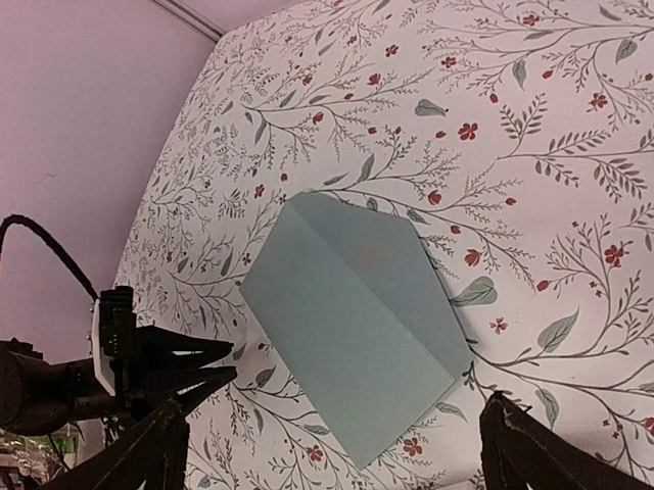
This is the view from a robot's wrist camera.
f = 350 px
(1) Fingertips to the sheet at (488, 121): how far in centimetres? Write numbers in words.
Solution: twenty-four centimetres
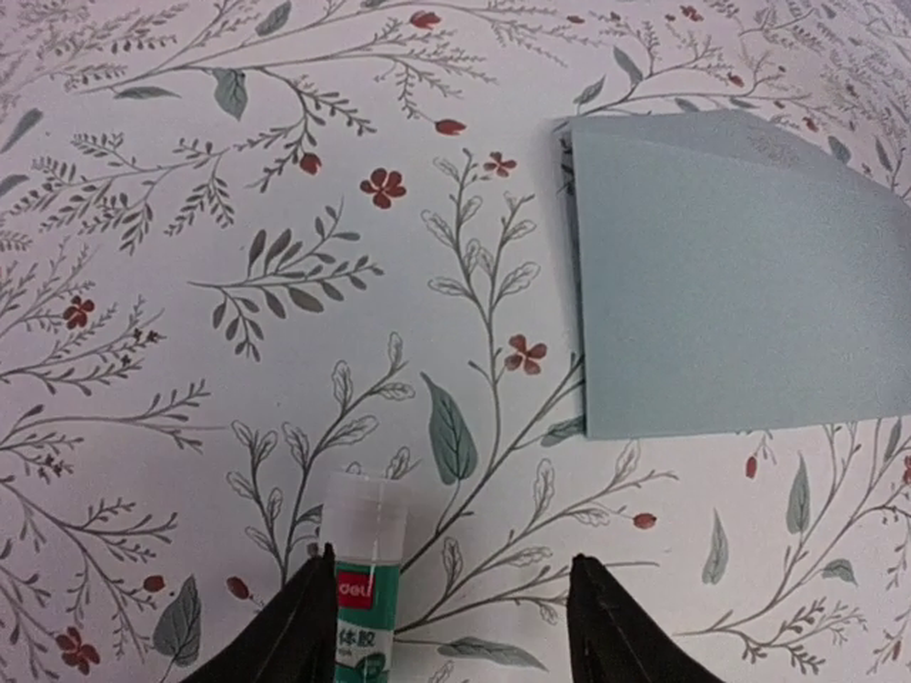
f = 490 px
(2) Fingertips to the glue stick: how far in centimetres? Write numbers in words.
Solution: four centimetres
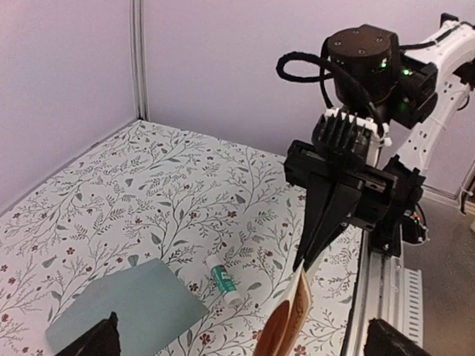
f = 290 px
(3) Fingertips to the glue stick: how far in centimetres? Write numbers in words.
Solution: thirty-four centimetres
